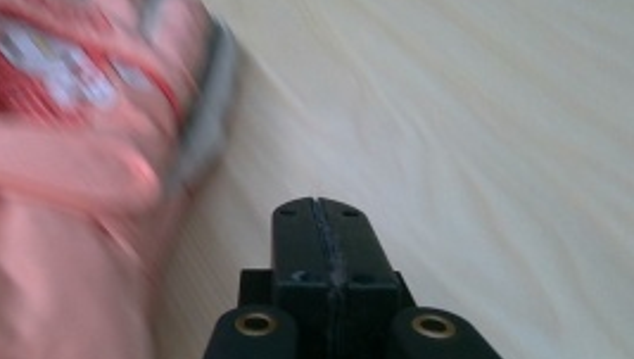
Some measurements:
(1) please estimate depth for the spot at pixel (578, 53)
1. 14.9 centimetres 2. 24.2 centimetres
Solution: 2.
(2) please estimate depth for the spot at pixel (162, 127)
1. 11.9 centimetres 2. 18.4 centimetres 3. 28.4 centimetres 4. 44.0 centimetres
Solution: 2.
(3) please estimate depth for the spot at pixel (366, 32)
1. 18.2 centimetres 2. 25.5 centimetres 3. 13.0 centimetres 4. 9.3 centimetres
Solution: 2.
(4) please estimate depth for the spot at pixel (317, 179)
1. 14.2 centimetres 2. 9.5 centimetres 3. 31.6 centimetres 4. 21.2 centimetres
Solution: 4.
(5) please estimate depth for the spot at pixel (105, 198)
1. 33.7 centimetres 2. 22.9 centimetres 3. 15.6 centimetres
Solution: 3.
